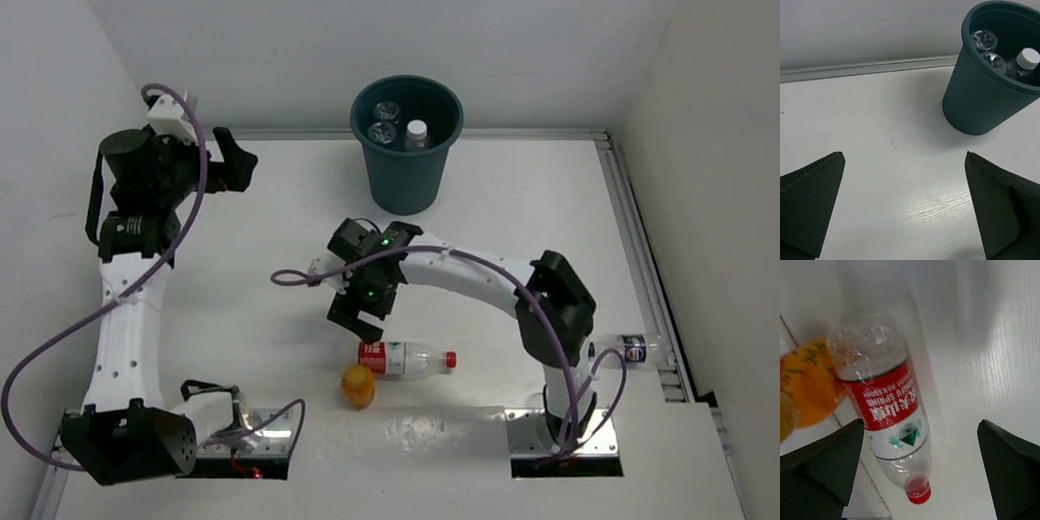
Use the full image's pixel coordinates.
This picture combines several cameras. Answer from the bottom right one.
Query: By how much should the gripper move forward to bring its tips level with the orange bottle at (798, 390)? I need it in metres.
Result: 0.024 metres
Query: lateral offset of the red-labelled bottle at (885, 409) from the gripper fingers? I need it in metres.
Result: left 0.030 metres
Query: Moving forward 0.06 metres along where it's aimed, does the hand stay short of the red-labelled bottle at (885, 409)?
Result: no
